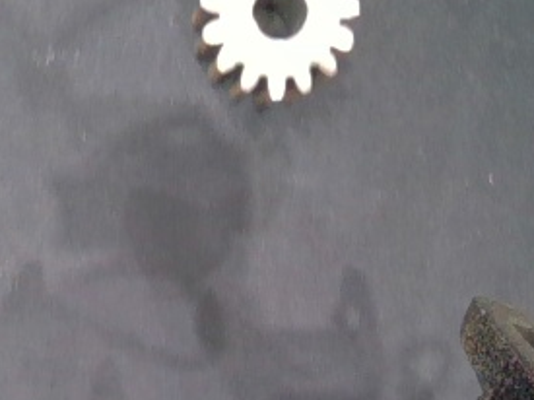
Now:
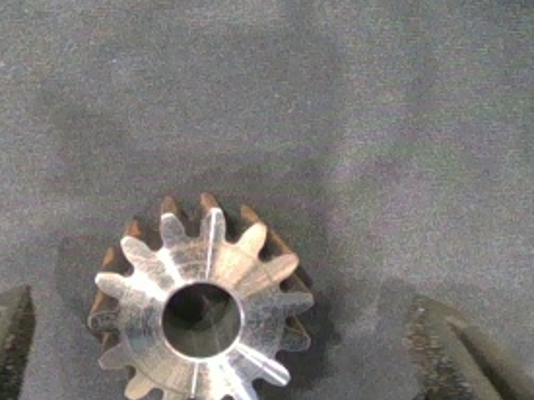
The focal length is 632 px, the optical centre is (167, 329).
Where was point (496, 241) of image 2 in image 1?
[480, 29]
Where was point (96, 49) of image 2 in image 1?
out of view
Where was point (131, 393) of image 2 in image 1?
[221, 64]
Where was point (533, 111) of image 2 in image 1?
out of view
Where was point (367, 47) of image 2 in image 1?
out of view
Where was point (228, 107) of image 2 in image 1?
out of view
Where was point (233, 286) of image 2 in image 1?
out of view
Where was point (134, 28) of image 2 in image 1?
out of view
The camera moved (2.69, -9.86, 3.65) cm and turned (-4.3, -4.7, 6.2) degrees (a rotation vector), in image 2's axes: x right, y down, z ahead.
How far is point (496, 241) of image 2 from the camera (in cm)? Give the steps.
Same point in image 1: (480, 29)
Lens distortion: small
Without the rotation = (480, 29) rotated by (4.3, 4.7, -6.2) degrees = (522, -85)
Parallax in y = -85 - 241 = -326 px
Pixels from centre = -85 - 329 = -414 px
Depth = (focal length · move down - pixels from centre · move ahead) / parallax = (632 · (-9.86) - (-414) · 3.65) / (-326) = (-6231.52 - (-1511.1)) / (-326) = -4720.42 / (-326) = 14.5 cm
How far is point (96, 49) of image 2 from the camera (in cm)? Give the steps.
Same point in image 1: out of view, so can't triangulate
Estimated depth ≈ 12.8 cm
